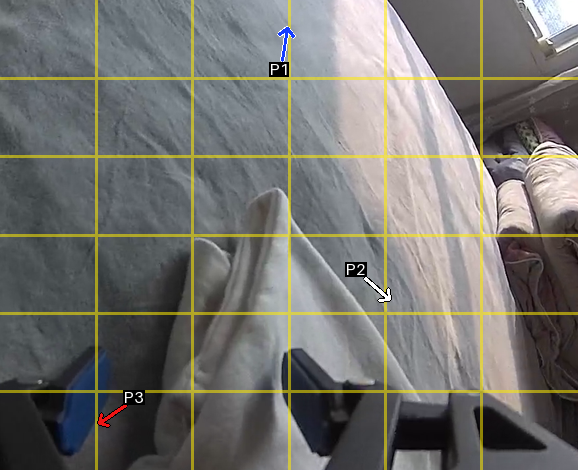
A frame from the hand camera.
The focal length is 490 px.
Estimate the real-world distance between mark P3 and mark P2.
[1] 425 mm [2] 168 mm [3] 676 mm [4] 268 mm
4
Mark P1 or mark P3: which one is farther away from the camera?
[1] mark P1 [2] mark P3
1
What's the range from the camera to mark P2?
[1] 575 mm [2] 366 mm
2
